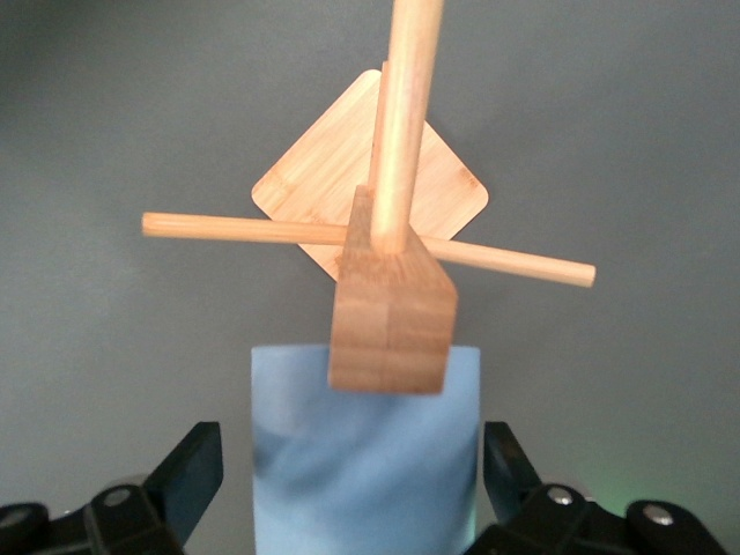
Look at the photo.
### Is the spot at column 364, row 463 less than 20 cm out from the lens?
yep

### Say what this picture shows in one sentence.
A wooden stand with a square base and round pegs sits on a grey surface, with a flat blue item below it and black gripper fingers at the bottom edge.

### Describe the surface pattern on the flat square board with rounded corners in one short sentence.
It has a light, streaky wood grain.

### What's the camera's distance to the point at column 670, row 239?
Close to 43.6 cm.

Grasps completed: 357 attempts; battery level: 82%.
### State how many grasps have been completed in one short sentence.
357 grasp attempts have been completed.

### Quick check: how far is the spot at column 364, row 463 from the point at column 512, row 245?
They're about 34.6 cm apart.

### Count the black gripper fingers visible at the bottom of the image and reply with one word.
Two

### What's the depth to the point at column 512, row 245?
The depth is 43.3 cm.

